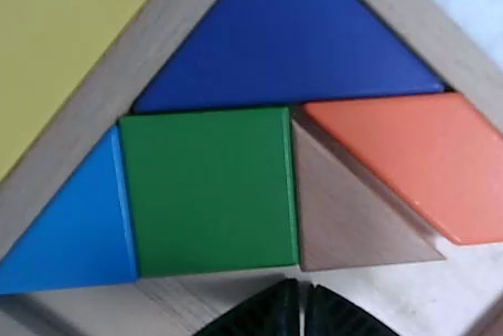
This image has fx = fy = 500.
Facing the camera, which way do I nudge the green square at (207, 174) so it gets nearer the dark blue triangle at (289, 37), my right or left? left
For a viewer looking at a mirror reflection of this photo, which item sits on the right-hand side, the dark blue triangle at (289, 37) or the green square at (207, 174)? the green square
